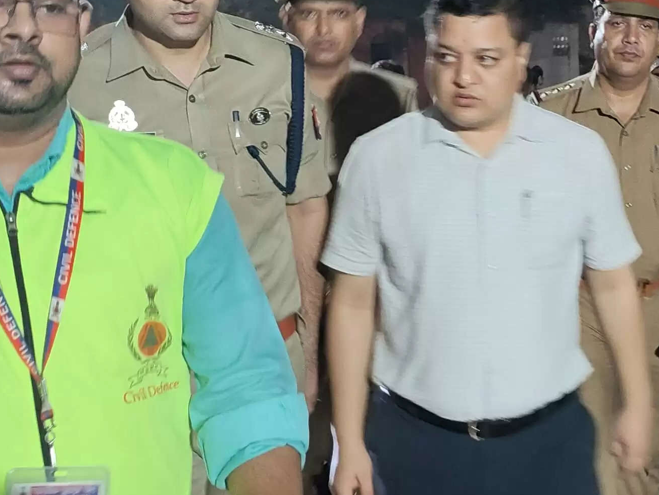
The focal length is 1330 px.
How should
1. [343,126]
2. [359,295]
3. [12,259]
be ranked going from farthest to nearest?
1. [343,126]
2. [359,295]
3. [12,259]

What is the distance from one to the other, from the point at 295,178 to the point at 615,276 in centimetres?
109

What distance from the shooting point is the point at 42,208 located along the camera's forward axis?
2.16 m

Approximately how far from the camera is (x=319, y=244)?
4.33 m

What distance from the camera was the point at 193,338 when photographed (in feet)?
7.43

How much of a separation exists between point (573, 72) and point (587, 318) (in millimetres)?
35359

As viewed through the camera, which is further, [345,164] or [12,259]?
[345,164]

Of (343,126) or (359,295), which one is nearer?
(359,295)

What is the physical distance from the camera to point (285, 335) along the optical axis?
3987 millimetres

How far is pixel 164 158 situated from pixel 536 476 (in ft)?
4.78

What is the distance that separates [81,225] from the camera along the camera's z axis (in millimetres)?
2161

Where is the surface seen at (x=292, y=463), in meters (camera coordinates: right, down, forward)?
(-0.06, 0.36, 2.26)

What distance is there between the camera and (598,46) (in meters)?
4.87

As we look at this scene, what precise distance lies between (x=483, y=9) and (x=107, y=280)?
165 cm

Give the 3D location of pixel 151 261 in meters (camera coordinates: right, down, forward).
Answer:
(-0.28, 0.02, 2.18)

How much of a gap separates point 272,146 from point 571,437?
4.26 feet

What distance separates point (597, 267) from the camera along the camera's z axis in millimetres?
3468

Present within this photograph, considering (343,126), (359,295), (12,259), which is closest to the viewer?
(12,259)

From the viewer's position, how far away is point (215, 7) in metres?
4.01

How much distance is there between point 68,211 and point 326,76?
3.23m

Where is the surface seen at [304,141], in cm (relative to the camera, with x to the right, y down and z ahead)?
(-7, -32, 412)

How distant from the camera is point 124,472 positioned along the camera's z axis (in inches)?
84.3
